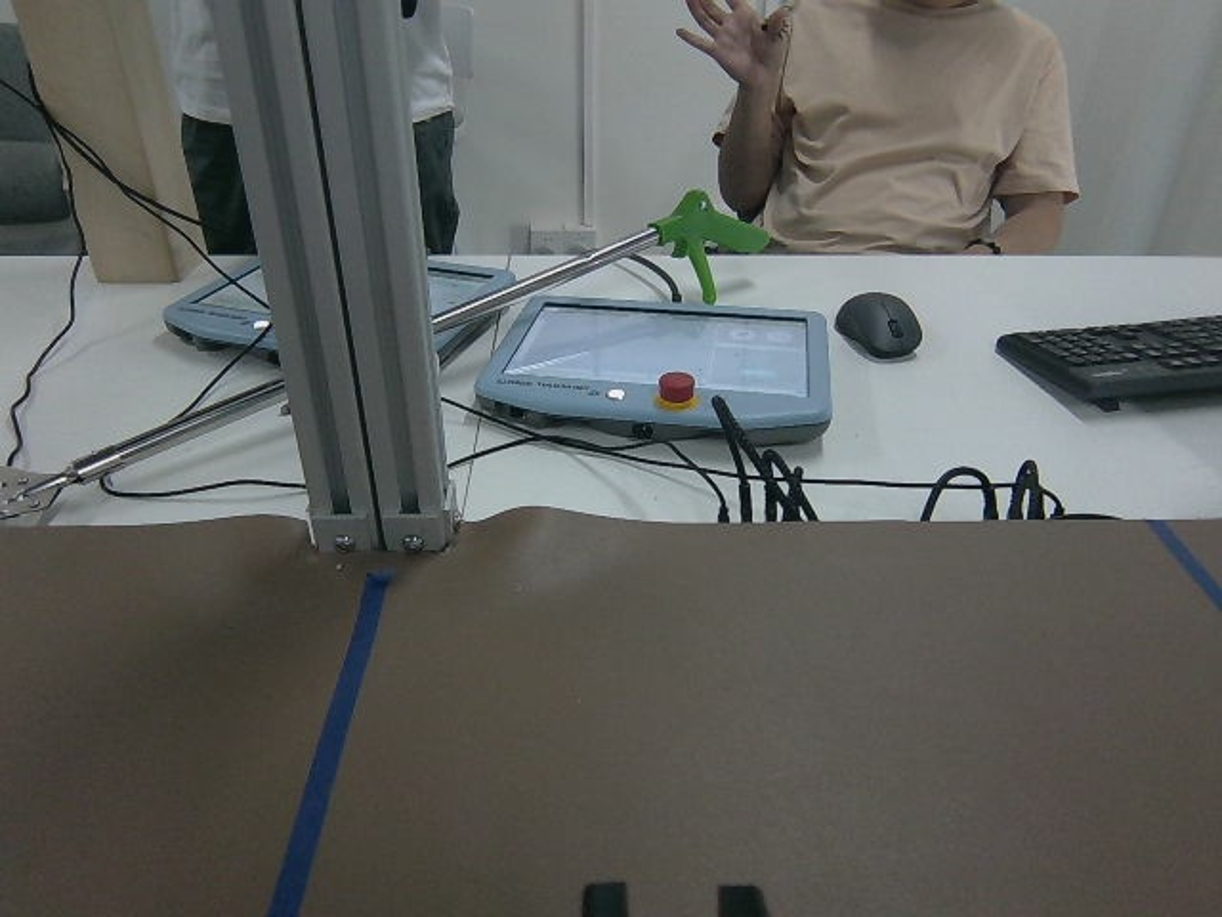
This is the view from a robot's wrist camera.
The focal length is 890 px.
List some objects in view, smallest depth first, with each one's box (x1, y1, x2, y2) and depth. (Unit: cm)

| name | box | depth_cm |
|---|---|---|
| aluminum profile post | [212, 0, 456, 550] | 32.6 |
| black keyboard | [997, 315, 1222, 409] | 80.5 |
| black computer mouse | [834, 292, 922, 359] | 87.7 |
| green grabber tool | [432, 189, 769, 332] | 92.8 |

